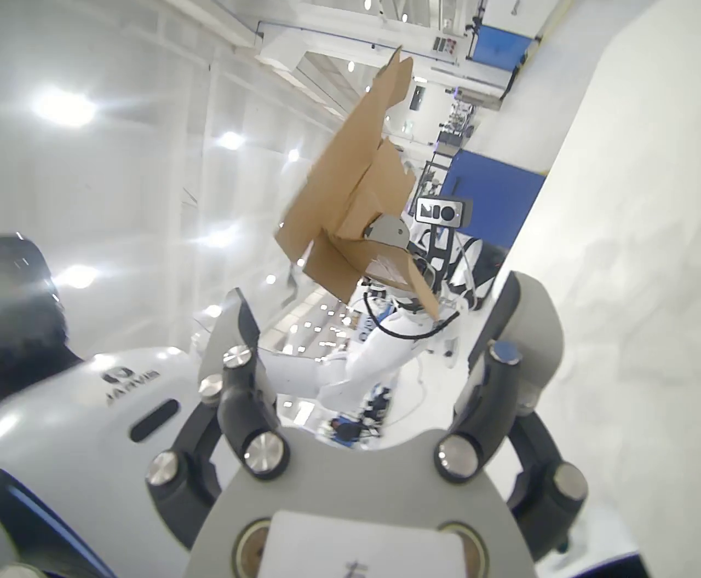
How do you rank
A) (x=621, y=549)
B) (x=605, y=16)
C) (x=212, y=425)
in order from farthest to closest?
(x=605, y=16)
(x=621, y=549)
(x=212, y=425)

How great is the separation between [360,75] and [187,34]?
379.9cm

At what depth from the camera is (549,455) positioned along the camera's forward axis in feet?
0.24

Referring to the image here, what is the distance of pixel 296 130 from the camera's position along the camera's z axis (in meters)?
5.37

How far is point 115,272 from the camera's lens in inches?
128.43

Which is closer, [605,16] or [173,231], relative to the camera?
[605,16]

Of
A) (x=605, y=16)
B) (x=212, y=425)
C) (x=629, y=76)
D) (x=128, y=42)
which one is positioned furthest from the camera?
(x=128, y=42)

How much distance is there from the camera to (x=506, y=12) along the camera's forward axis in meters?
3.49

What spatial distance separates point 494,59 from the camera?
14.248ft

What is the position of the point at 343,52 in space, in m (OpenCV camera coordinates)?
(-0.289, -4.040, 4.496)

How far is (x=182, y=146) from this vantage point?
3.54 m

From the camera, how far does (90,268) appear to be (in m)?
3.00

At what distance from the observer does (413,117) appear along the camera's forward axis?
18.834ft

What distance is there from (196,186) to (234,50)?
2.19 m

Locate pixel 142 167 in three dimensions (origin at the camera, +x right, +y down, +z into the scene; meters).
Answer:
(-2.786, -1.457, 3.192)

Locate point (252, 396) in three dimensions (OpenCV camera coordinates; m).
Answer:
(-0.030, 0.033, 0.074)

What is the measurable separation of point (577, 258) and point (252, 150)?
208.44 inches

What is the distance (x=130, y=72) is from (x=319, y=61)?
3502mm

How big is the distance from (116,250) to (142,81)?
210.6 centimetres

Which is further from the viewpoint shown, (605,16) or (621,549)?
(605,16)

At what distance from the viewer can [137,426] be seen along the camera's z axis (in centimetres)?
29.3

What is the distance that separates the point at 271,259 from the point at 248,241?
2.653 ft

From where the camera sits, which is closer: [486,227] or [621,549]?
[621,549]
